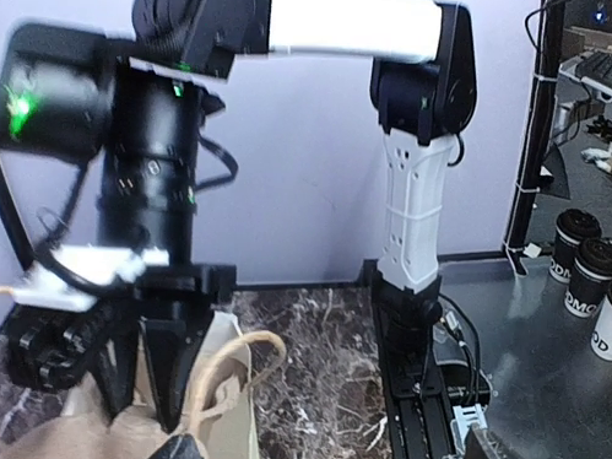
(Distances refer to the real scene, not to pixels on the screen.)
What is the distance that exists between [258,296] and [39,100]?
0.585 metres

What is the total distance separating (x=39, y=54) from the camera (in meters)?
0.164

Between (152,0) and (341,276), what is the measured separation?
2.184ft

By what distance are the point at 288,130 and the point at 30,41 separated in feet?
1.695

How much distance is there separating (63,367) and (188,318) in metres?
0.080

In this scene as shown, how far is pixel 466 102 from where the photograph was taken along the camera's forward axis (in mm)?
361

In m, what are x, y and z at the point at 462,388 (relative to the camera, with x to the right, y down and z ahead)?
(0.216, 0.220, 0.526)

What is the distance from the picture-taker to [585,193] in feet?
8.402

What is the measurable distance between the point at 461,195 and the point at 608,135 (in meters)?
3.753

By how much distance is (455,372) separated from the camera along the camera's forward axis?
547mm

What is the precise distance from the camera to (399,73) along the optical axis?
0.366 metres

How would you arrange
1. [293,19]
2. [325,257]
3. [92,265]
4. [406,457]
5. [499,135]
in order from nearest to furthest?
[92,265] < [293,19] < [406,457] < [499,135] < [325,257]

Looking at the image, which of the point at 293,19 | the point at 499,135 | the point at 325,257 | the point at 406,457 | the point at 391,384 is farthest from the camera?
the point at 325,257

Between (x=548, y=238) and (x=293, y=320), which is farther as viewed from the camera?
(x=548, y=238)

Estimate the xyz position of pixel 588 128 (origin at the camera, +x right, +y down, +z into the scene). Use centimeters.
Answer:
(287.5, -104.8, 355.0)

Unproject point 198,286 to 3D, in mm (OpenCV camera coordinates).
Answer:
(-53, 28, 202)

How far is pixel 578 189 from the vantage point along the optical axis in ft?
8.557

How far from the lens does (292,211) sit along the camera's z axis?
0.738 meters

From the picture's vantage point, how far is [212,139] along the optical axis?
2.199 ft

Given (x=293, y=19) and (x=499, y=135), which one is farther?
(x=499, y=135)

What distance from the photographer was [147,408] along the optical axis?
0.760 feet

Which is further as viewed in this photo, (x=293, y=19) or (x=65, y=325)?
(x=293, y=19)

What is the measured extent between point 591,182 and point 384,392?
3.051m
